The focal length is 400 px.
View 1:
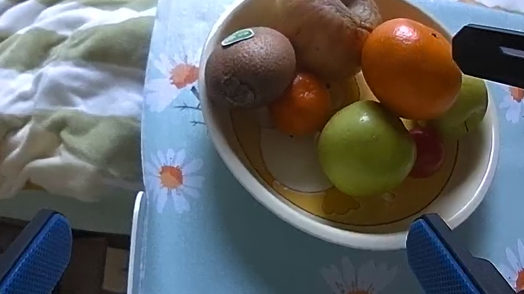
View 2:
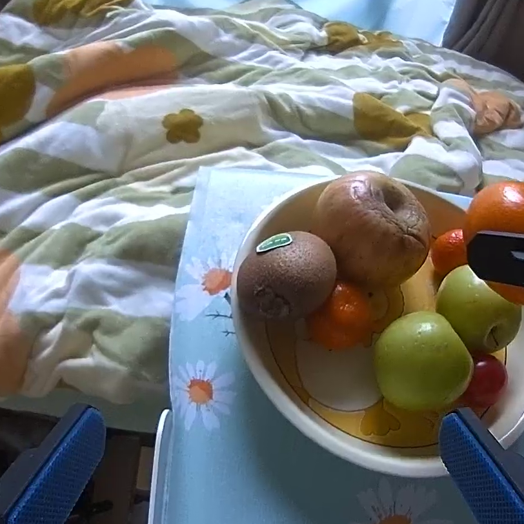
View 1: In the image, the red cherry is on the right.
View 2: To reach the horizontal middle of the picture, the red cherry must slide left.
